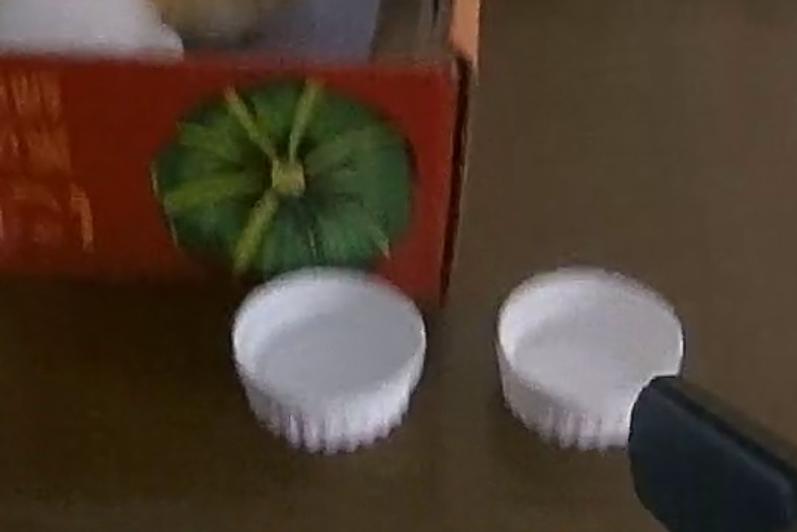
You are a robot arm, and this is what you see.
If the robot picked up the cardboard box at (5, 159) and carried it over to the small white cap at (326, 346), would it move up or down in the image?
down
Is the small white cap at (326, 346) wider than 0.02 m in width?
yes
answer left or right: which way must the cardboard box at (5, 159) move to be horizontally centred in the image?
right
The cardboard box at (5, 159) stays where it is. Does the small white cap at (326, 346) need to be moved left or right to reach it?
left
